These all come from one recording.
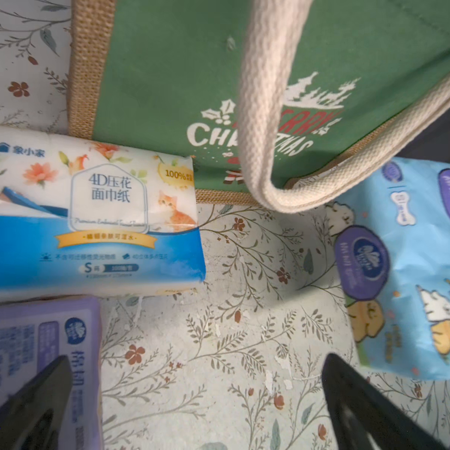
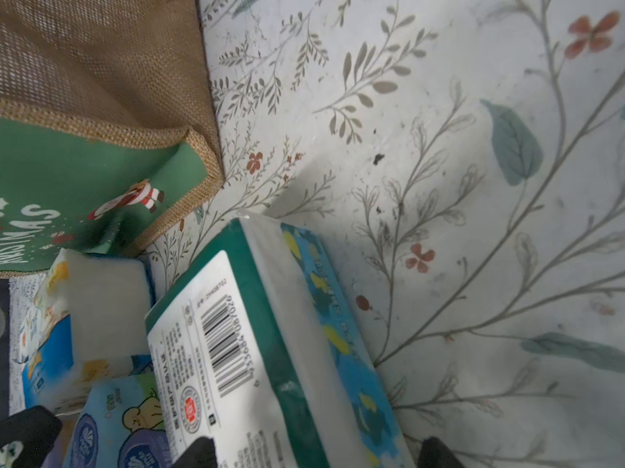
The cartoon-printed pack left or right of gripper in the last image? left
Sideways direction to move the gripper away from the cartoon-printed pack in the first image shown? left
